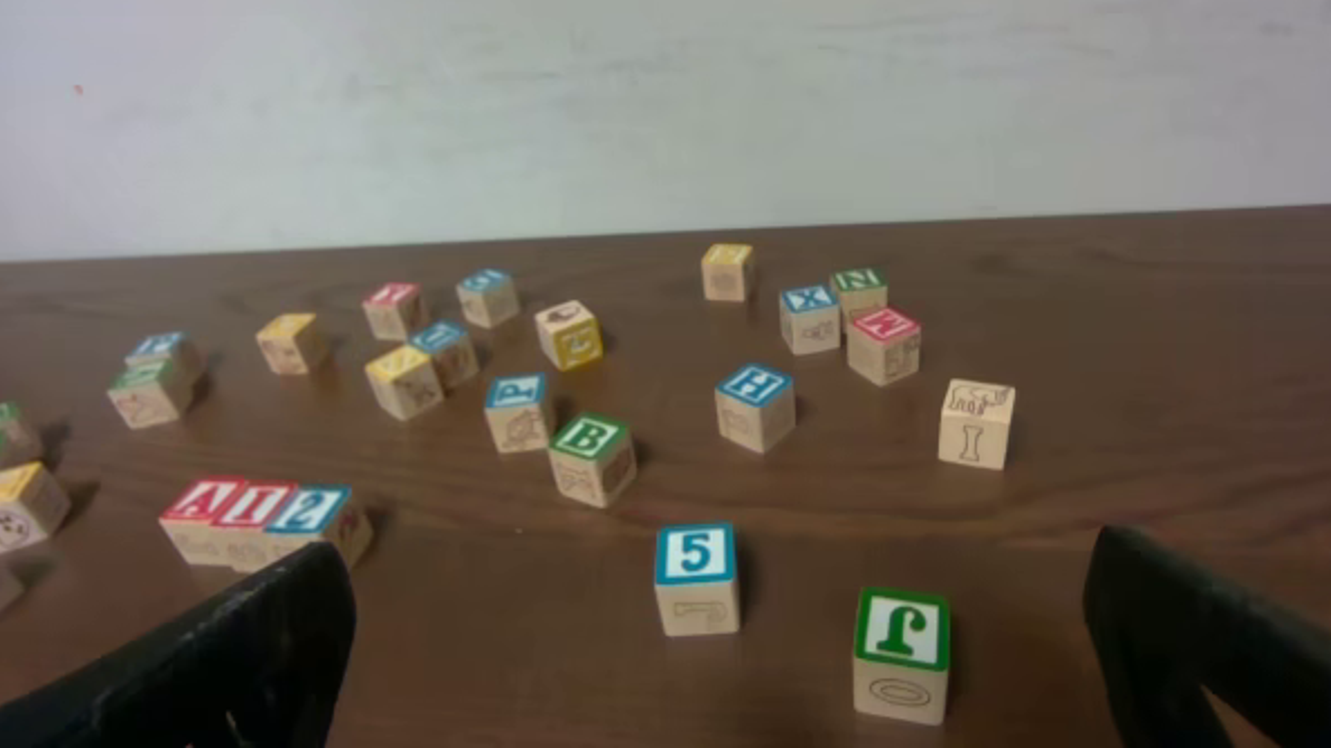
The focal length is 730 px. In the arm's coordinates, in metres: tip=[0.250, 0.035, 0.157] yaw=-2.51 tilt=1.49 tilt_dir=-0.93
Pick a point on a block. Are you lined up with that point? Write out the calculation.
Block: pixel (901, 623)
Where the gripper would land if lowered vertically: below the picture
Error right in the picture ≈ 0.050 m
Error up in the picture ≈ 0.102 m
Picture right, in the arm's axes = (cos(yaw), sin(yaw)) = (cos(-2.51), sin(-2.51)) = (-0.807, -0.590)
Picture up, in the arm's axes = (-sin(yaw), cos(yaw)) = (0.590, -0.807)
Move = error right * picture right + error up * picture up = 0.050 * (-0.807, -0.590) + 0.102 * (0.590, -0.807) = (0.020, -0.112) m
New position = tip + move = (0.250, 0.035) + (0.020, -0.112) = (0.270, -0.077) m
Distance to move = sqrt(0.020^2 + (-0.112)^2) = 0.114 m
Lined up (within 0.02 m)? 0.114 >= 0.02, so no
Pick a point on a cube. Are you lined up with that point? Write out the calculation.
Cube: pixel (975, 413)
Where the gripper would land if lowered vertically: below the picture
Error right in the picture ≈ 0.108 m
Error up in the picture ≈ 0.210 m
Picture right, in the arm's axes = (cos(yaw), sin(yaw)) = (cos(-2.51), sin(-2.51)) = (-0.807, -0.590)
Picture up, in the arm's axes = (-sin(yaw), cos(yaw)) = (0.590, -0.807)
Move = error right * picture right + error up * picture up = 0.108 * (-0.807, -0.590) + 0.210 * (0.590, -0.807) = (0.037, -0.233) m
New position = tip + move = (0.250, 0.035) + (0.037, -0.233) = (0.287, -0.198) m
Distance to move = sqrt(0.037^2 + (-0.233)^2) = 0.236 m
Lined up (within 0.02 m)? 0.236 >= 0.02, so no
